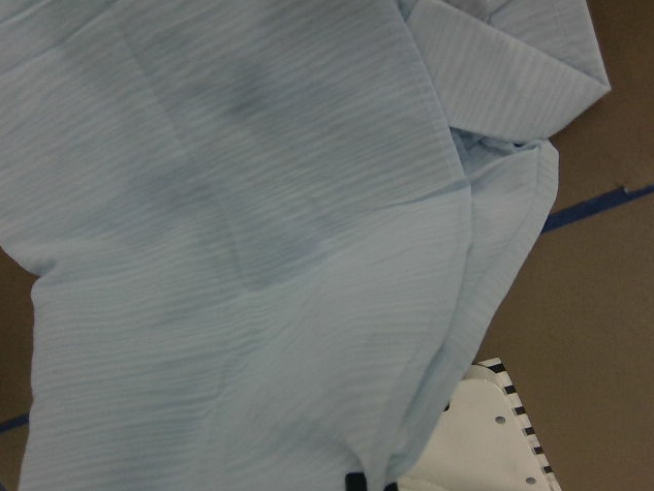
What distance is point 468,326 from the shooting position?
22.0 cm

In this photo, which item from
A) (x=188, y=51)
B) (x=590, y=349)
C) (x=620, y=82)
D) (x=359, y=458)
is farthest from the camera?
(x=590, y=349)

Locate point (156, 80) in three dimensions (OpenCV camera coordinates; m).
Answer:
(-0.104, -0.101, 0.292)

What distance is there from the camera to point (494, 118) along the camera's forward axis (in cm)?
26.4

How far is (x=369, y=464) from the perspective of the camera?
6.61 inches

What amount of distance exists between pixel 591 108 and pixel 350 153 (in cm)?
13.2

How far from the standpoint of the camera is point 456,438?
35.0cm

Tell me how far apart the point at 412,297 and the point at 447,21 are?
0.480 ft

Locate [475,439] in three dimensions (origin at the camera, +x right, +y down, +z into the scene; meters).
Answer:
(0.108, 0.142, 0.348)

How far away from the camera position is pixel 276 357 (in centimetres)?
24.9

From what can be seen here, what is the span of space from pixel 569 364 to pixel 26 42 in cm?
40.6

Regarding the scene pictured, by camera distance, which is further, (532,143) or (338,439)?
(532,143)

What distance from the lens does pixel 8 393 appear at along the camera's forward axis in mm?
433

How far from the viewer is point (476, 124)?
26.7cm

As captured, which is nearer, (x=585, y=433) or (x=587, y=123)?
(x=587, y=123)

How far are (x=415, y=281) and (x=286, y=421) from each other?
0.090 metres

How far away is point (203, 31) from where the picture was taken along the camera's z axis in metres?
0.276

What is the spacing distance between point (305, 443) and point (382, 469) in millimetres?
37

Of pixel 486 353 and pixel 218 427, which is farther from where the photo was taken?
pixel 486 353

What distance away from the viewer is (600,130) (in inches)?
10.16

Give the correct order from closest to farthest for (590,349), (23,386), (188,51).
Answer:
(188,51)
(590,349)
(23,386)

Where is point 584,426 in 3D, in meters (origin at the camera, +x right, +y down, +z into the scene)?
(0.179, 0.126, 0.331)

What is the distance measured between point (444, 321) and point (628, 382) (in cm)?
18.4
